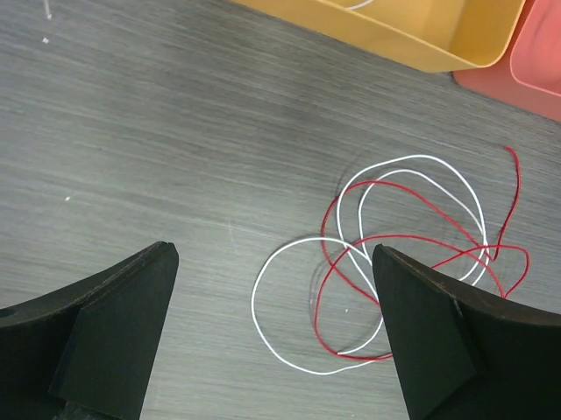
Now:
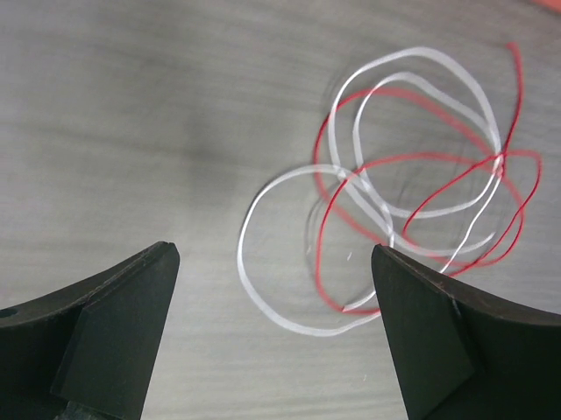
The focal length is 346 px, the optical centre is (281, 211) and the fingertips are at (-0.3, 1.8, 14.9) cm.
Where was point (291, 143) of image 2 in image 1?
[304, 216]
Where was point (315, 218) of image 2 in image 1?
[318, 276]
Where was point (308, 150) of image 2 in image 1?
[318, 222]
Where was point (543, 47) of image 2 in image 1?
[544, 148]
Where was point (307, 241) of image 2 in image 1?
[310, 294]
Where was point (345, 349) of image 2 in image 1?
[337, 387]
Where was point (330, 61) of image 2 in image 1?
[342, 154]
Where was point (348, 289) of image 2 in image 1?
[343, 337]
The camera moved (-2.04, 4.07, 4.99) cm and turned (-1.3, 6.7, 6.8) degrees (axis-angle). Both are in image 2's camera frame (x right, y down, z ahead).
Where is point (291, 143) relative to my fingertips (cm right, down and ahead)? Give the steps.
Match in image 1: (304, 216)
Lens distortion: small
Corrected for the turn = (304, 216) rotated by (1.3, -6.7, -6.8) degrees = (264, 208)
Disparity in y = 208 − 143 = 65 px
Pixels from centre = 208 − 211 = -3 px
Depth = (focal length × move down − pixels from centre × move ahead) / disparity = (346 × 4.07 − (-3) × 4.99) / 65 = (1408.22 − (-14.97)) / 65 = 1423.19 / 65 = 21.9 cm
Right of the camera = (x − centre x) × depth / focal length = (291 − 281) × 21.9 / 346 = 0.6 cm
Down from the camera = (y − centre y) × depth / focal length = (143 − 211) × 21.9 / 346 = -4.3 cm
Offset = (right, down, depth) − fingertips = (0.6, -4.3, 21.9) − (-0.3, 1.8, 14.9) = (0.9, -6.1, 7.0) cm
Would the fingertips close on that exact spot? no
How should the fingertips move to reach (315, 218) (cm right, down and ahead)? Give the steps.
Match in image 1: (318, 276)
Lens distortion: small
Corrected for the turn = (318, 276) rotated by (1.3, -6.7, -6.8) degrees = (284, 265)
Disparity in y = 265 − 218 = 47 px
Pixels from centre = 265 − 211 = 54 px
Depth = (focal length × move down − pixels from centre × move ahead) / disparity = (346 × 4.07 − 54 × 4.99) / 47 = (1408.22 − 269.46) / 47 = 1138.76 / 47 = 24.2 cm
Right of the camera = (x − centre x) × depth / focal length = (315 − 281) × 24.2 / 346 = 2.4 cm
Down from the camera = (y − centre y) × depth / focal length = (218 − 211) × 24.2 / 346 = 0.5 cm
Offset = (right, down, depth) − fingertips = (2.4, 0.5, 24.2) − (-0.3, 1.8, 14.9) = (2.7, -1.3, 9.3) cm
Would the fingertips close on that exact spot? no
